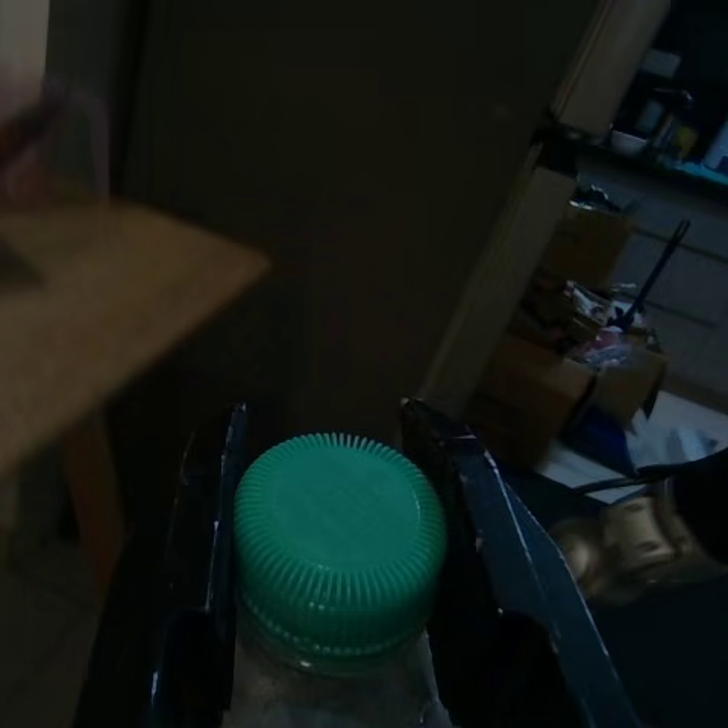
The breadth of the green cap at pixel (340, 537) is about 3 centimetres.
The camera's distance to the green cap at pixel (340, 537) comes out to 8 centimetres.
